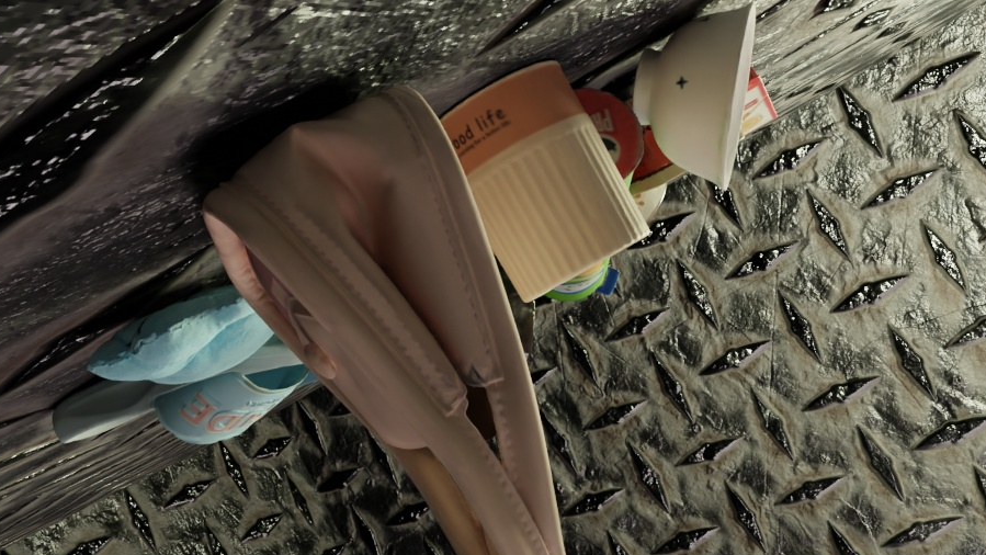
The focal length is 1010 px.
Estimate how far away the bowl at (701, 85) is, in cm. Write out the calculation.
Opposite edges: (750, 4), (721, 189)
Real size: about 11.9 cm
Size in the image = sqrt((750 - 721)^2 + (189 - 4)^2) = 187 px
Distance from the camera = focal length * real size / size in the image = 1010 * 11.9 / 187 = 64.3 cm
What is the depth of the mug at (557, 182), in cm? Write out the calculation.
Opposite edges: (488, 86), (587, 270)
Real size: about 11.6 cm
Size in the image = sqrt((587 - 488)^2 + (270 - 86)^2) = 209 px
Distance from the camera = focal length * real size / size in the image = 1010 * 11.6 / 209 = 56.1 cm
